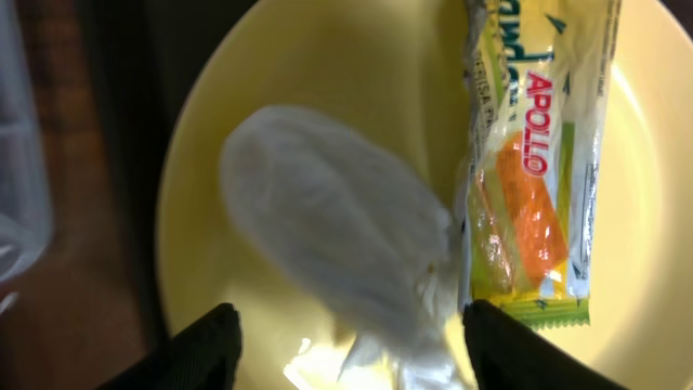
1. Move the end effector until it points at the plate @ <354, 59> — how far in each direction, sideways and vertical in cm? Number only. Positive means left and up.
(-0.3, 6.2)
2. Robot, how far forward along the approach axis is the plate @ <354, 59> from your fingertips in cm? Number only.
5.2
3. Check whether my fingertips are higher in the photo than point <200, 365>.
yes
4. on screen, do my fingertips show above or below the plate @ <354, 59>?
below
